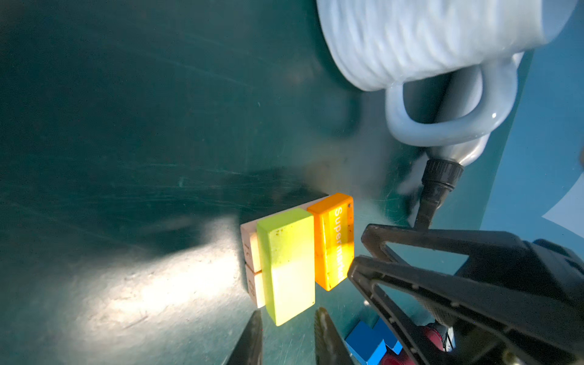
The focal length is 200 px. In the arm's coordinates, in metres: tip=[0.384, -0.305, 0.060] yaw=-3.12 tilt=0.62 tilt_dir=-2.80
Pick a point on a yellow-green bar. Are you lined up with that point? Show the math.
Yellow-green bar: at (286, 230)
Spot straight below the gripper: (254, 279)
Offset right in the image ≈ 0.015 m
Offset up in the image ≈ 0.031 m
Image right, in the arm's axes = (cos(yaw), sin(yaw)) = (cos(-3.12), sin(-3.12)) = (-1.000, -0.022)
Image up, in the arm's axes = (-sin(yaw), cos(yaw)) = (0.022, -1.000)
Move = offset right × image right + offset up × image up = 0.015 × (-1.000, -0.022) + 0.031 × (0.022, -1.000) = (-0.014, -0.031) m
Target = tip + move = (0.384, -0.305) + (-0.014, -0.031) = (0.370, -0.336) m
Length of the move = √((-0.014)² + (-0.031)²) = 0.034 m
Lined up (within 0.02 m)? 0.034 ≥ 0.02, so no
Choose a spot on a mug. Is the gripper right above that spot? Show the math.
Mug: at (394, 42)
Spot straight below the gripper: (254, 279)
Offset right in the image ≈ 0.063 m
Offset up in the image ≈ 0.116 m
Image right, in the arm's axes = (cos(yaw), sin(yaw)) = (cos(-3.12), sin(-3.12)) = (-1.000, -0.022)
Image up, in the arm's axes = (-sin(yaw), cos(yaw)) = (0.022, -1.000)
Move = offset right × image right + offset up × image up = 0.063 × (-1.000, -0.022) + 0.116 × (0.022, -1.000) = (-0.060, -0.117) m
Target = tip + move = (0.384, -0.305) + (-0.060, -0.117) = (0.324, -0.422) m
Length of the move = √((-0.060)² + (-0.117)²) = 0.131 m
Lined up (within 0.02 m)? 0.131 ≥ 0.02, so no
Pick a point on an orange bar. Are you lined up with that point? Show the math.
Orange bar: at (333, 214)
Spot straight below the gripper: (254, 279)
Offset right in the image ≈ 0.048 m
Offset up in the image ≈ 0.033 m
Image right, in the arm's axes = (cos(yaw), sin(yaw)) = (cos(-3.12), sin(-3.12)) = (-1.000, -0.022)
Image up, in the arm's axes = (-sin(yaw), cos(yaw)) = (0.022, -1.000)
Move = offset right × image right + offset up × image up = 0.048 × (-1.000, -0.022) + 0.033 × (0.022, -1.000) = (-0.047, -0.034) m
Target = tip + move = (0.384, -0.305) + (-0.047, -0.034) = (0.337, -0.339) m
Length of the move = √((-0.047)² + (-0.034)²) = 0.058 m
Lined up (within 0.02 m)? 0.058 ≥ 0.02, so no
